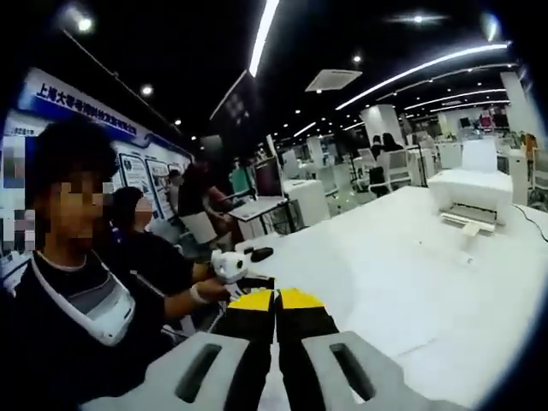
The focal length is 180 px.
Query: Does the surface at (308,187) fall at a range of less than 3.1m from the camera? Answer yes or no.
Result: Yes
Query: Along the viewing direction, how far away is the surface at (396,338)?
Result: Somewhere near 0.20m.
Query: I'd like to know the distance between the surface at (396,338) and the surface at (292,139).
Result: Roughly 5.69m.
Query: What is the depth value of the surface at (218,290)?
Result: I'd estimate 0.39m.
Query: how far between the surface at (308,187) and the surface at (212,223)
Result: Around 1.35m, point to point.
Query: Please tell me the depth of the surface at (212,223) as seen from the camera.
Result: It's about 2.32m away.
